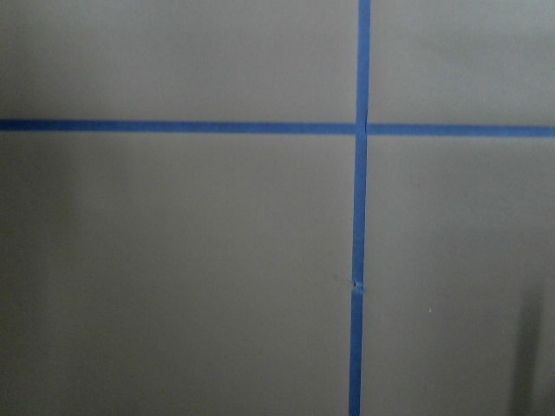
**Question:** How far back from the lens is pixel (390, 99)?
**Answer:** 336mm

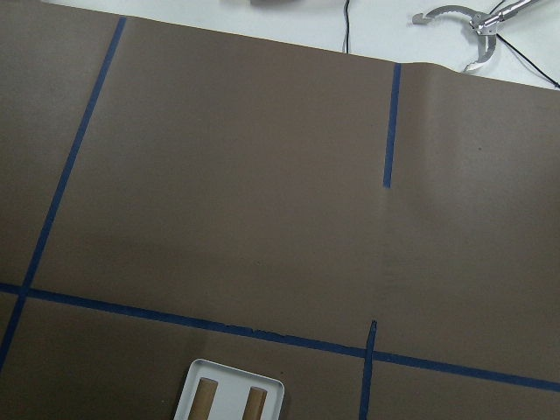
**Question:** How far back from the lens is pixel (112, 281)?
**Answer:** 475mm

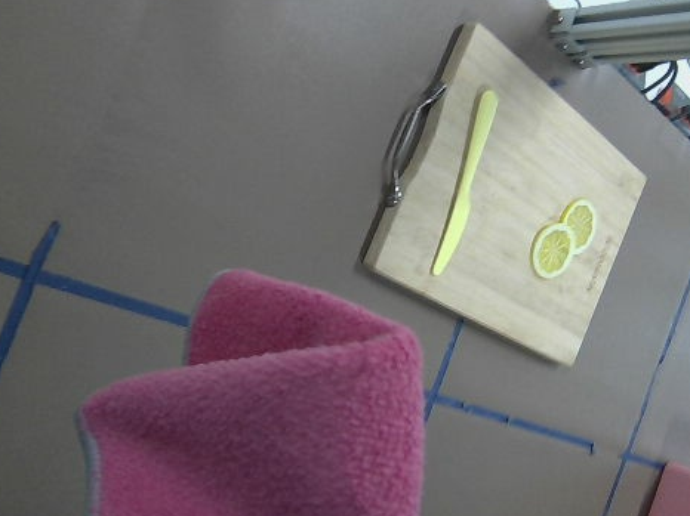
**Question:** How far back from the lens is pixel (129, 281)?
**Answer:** 490mm

